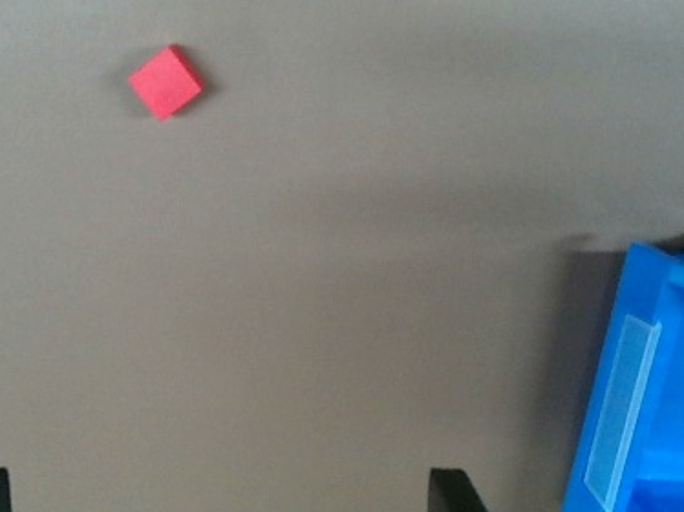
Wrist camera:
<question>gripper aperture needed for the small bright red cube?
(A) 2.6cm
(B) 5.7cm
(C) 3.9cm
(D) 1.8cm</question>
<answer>C</answer>
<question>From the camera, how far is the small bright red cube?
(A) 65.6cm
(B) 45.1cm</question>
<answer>B</answer>
